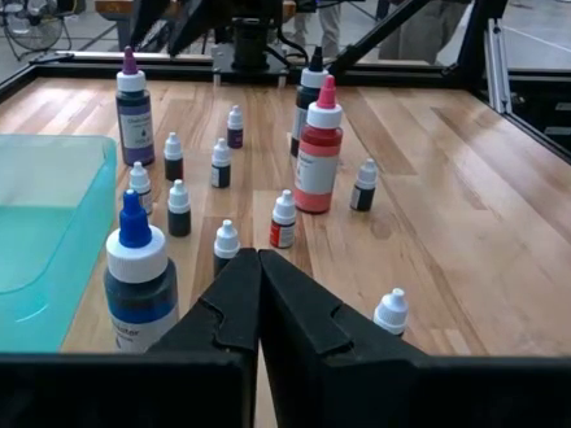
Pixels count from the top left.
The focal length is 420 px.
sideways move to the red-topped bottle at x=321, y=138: Right 6.8 cm
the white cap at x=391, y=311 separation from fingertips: 15.7 cm
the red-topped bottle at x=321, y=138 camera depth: 34.4 cm
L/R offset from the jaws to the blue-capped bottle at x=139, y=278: Left 4.8 cm
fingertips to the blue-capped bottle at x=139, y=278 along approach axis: 6.5 cm
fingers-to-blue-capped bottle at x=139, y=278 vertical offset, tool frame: Down 4.0 cm
